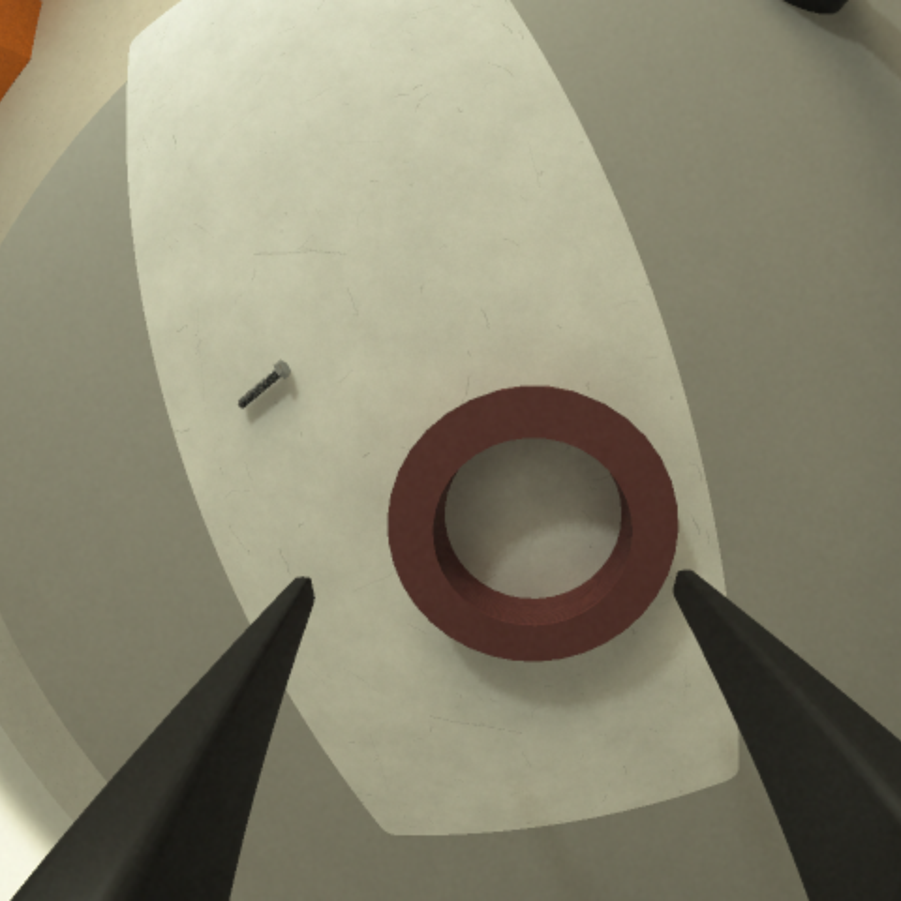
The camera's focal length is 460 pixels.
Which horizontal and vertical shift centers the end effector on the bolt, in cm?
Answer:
Left 9.9 centimetres, up 4.2 centimetres
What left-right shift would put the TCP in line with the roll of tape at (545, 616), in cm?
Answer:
Right 2.3 centimetres
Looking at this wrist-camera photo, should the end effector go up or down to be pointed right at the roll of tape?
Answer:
Down
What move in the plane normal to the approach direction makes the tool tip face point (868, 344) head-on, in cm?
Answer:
Right 18.3 centimetres, up 7.2 centimetres
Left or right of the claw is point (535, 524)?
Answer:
Right
